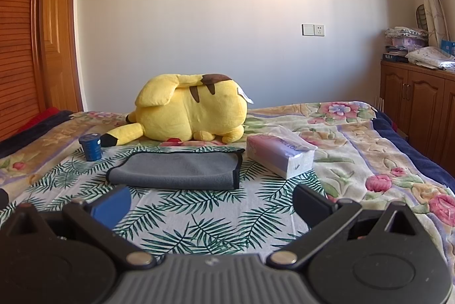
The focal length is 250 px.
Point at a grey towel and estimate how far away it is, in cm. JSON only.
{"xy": [170, 170], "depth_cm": 53.8}
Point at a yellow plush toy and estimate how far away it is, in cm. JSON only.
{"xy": [185, 107], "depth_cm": 77.9}
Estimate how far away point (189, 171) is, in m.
0.532
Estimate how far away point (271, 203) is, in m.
0.421
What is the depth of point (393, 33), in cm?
128.0
